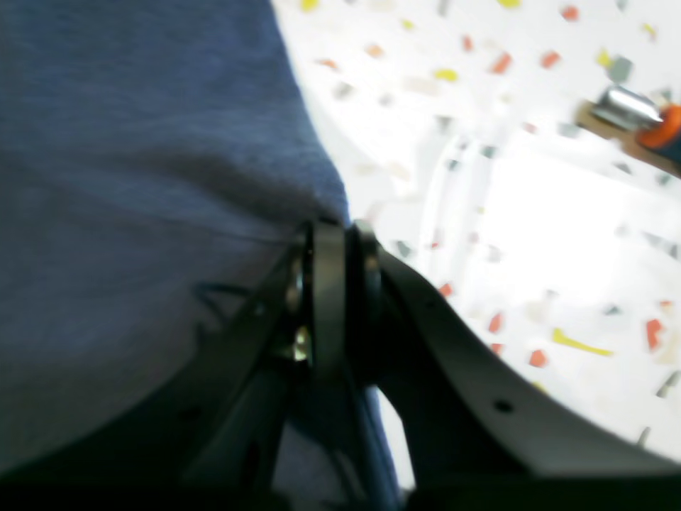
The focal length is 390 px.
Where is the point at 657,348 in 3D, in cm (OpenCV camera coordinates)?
(14.2, 4.1, 17.1)

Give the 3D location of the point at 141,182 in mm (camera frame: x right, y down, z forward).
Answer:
(-80, -29, 157)

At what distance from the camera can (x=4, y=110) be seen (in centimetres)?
15.8

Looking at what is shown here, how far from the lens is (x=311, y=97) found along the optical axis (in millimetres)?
184

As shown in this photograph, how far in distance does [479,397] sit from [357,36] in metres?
0.181

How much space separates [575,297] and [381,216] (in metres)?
0.094

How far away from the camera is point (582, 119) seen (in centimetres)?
18.4

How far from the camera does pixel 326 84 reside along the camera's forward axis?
0.607ft

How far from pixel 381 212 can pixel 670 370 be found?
147 millimetres

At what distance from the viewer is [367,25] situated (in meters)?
0.187

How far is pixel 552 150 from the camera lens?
0.597 ft

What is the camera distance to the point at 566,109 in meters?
0.184

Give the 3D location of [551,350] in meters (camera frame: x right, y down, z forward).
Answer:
(0.094, 0.042, 0.172)

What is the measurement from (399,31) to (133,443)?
19.9 centimetres

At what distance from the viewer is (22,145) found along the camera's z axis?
15.7 centimetres

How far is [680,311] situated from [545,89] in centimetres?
11.9

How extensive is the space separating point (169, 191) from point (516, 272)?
0.504 feet

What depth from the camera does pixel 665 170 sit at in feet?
0.591
